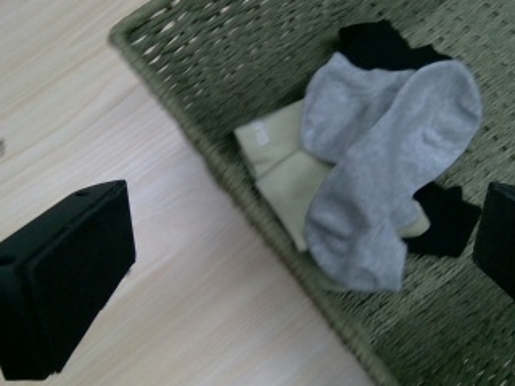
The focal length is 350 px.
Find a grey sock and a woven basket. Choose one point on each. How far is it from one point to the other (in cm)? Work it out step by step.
Grey sock: at (404, 150), depth ≈ 22.1 cm
Woven basket: at (226, 57), depth ≈ 22.9 cm
Offset across the image ≈ 13.0 cm
Depth offset = 22.9 − 22.1 = 0.8 cm
Total distance = √(offset across the image² + depth offset²) = √(13.0² + 0.8²) = 13.0 cm
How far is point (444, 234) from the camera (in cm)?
23.1
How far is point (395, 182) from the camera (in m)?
0.21
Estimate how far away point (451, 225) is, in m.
0.23
